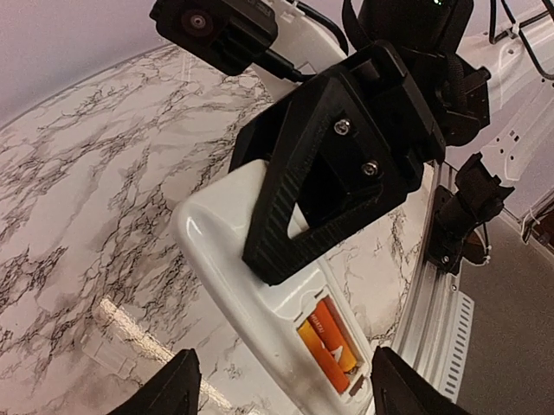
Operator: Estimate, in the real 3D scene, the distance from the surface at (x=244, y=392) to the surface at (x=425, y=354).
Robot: about 9.0 inches
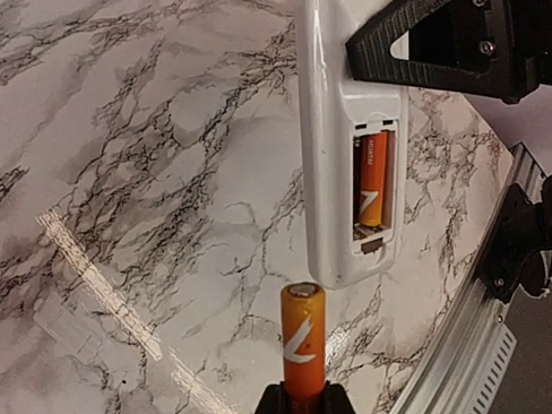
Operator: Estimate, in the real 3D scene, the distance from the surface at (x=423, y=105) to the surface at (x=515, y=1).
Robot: about 15.4 inches
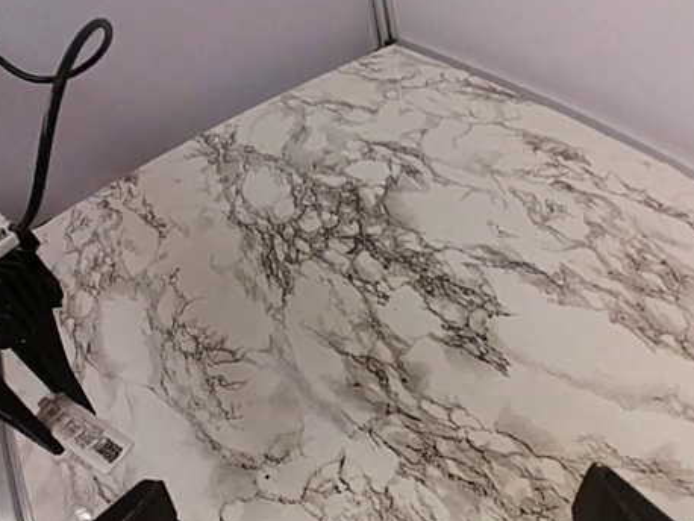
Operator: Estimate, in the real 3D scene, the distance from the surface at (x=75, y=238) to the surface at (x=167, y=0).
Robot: about 13.8 inches
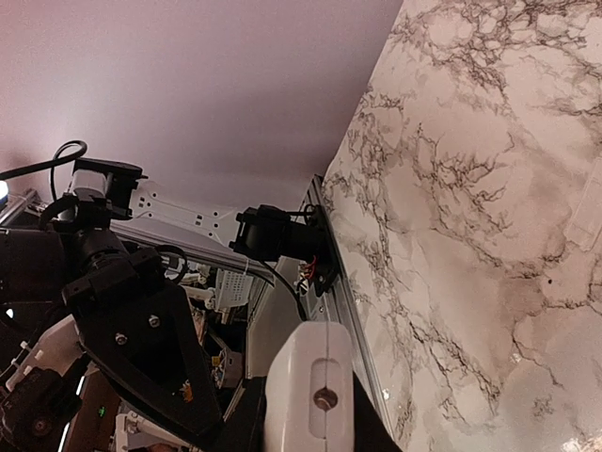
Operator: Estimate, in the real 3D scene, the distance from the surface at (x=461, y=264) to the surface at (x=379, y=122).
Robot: about 11.7 inches
